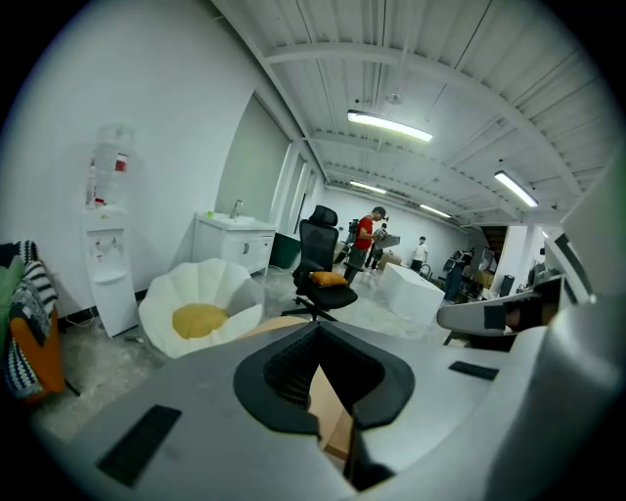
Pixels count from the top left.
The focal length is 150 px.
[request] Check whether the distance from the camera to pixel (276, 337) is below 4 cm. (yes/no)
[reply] No
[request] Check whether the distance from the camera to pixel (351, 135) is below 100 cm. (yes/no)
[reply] No
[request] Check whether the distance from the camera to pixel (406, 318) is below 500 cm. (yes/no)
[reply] Yes
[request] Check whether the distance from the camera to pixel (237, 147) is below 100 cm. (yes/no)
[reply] No
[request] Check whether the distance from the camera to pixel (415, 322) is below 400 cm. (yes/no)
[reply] Yes
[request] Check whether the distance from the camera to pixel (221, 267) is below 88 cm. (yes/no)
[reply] No
